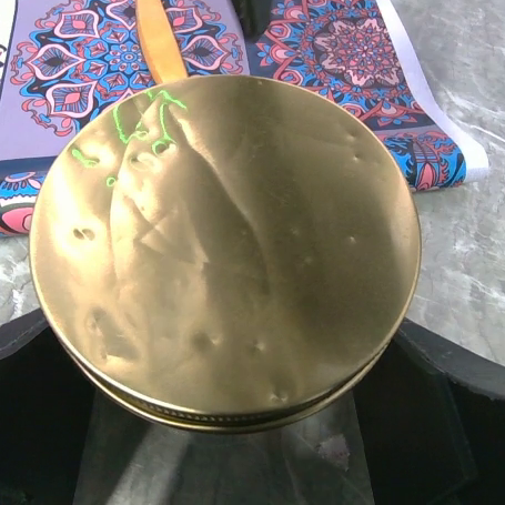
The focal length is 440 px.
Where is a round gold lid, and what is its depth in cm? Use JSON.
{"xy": [226, 250], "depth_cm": 8.4}
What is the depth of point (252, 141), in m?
0.10
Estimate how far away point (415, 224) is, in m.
0.09
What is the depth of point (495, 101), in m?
0.21
